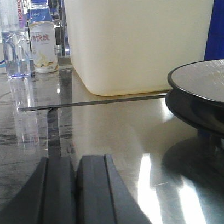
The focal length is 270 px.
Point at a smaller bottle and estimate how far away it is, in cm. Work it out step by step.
Position in the image: (43, 40)
Endpoints: (29, 35), (54, 32)
Apparent size = √((54 − 29)² + (35 − 32)²) = 25 px
Real size ≈ 6.2 cm
Depth = focal length × real size / apparent size = 270 × 6.2 / 25 = 67.0 cm
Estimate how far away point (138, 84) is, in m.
0.49
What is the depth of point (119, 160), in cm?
30.6
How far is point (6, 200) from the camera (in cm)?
25.6
